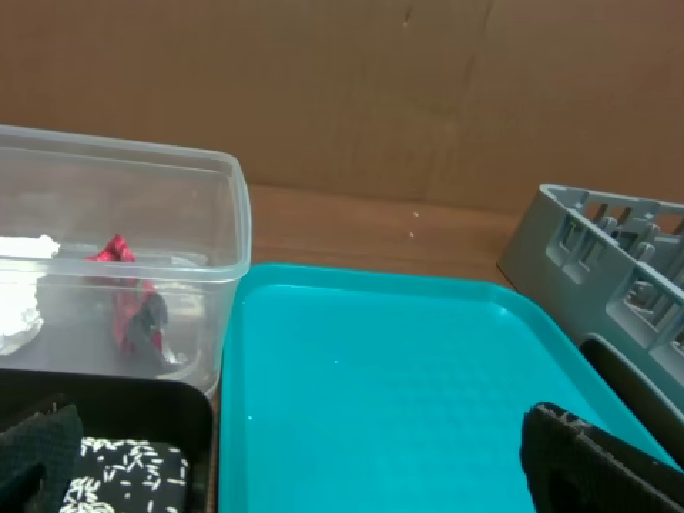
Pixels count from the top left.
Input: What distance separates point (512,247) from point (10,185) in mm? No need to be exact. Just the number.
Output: 506
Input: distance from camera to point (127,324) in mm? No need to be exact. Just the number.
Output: 239
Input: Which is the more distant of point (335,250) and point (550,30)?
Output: point (550,30)
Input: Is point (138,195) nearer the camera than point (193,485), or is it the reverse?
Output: point (193,485)
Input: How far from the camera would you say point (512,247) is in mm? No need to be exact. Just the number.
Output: 551
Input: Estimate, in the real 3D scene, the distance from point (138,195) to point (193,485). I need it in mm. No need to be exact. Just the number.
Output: 242
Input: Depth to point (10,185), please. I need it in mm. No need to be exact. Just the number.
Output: 351
